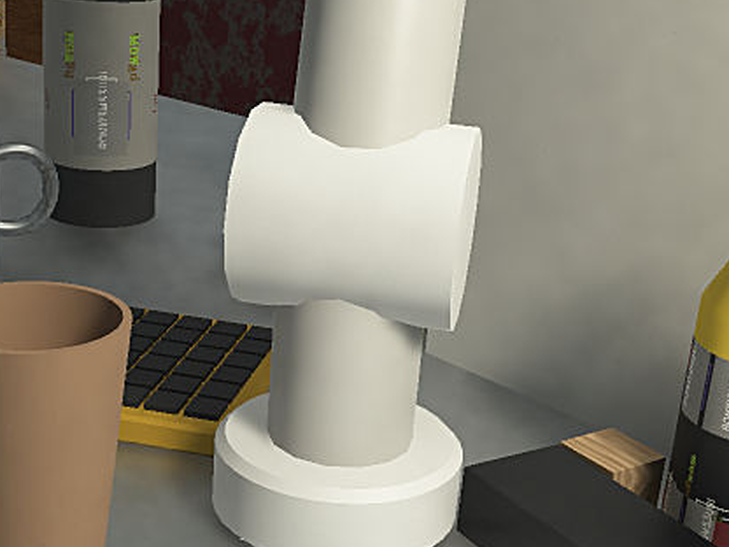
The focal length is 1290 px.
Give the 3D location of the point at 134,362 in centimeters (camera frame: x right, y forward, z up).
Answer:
(-11.2, 62.6, -4.3)

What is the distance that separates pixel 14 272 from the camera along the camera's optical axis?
2.541 feet

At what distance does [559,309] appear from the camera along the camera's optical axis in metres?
0.64

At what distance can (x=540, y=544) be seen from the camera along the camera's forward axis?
18.98 inches

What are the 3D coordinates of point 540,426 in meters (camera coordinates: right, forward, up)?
(0.086, 0.630, -0.075)

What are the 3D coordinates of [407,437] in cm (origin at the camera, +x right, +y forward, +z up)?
(1.7, 51.3, -6.5)

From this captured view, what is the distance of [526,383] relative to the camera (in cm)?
66.2

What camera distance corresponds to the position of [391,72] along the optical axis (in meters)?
0.46

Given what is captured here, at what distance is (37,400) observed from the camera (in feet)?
1.33

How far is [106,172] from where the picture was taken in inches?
33.76

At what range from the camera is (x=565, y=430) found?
0.63 meters

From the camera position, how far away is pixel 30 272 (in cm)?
77.7
